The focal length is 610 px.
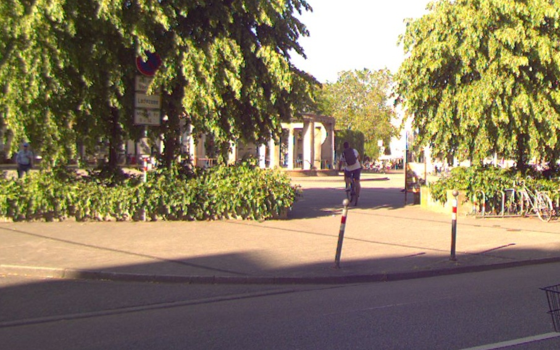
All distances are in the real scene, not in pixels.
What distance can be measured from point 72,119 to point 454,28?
9.78m

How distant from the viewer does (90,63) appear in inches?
513

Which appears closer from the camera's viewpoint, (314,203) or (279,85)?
(279,85)

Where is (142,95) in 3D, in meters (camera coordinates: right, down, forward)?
(-2.99, -1.71, 14.01)

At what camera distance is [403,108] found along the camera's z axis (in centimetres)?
1732

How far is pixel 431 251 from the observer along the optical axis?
31.9ft

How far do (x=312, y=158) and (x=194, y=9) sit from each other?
27714mm

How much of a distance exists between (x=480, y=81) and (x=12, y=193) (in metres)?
10.9

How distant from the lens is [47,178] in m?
14.5

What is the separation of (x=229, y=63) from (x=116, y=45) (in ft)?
8.16

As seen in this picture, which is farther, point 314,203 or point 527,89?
point 314,203

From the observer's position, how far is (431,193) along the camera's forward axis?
1657 cm

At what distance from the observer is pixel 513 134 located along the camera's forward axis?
15851 mm

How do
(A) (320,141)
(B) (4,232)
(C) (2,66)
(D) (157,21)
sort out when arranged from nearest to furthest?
(B) (4,232) → (C) (2,66) → (D) (157,21) → (A) (320,141)

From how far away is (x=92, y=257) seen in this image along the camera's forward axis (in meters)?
9.21

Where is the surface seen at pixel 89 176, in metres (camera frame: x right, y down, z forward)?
(-4.25, 0.01, 14.66)

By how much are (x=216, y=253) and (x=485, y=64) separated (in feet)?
29.5

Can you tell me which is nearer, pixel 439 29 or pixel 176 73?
pixel 176 73

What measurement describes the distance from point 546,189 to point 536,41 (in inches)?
153

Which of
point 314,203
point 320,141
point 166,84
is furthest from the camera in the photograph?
point 320,141

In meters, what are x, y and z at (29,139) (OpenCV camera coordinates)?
(-5.25, -0.74, 13.88)

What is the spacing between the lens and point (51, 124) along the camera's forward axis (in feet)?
42.6

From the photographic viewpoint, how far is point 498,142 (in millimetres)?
15202
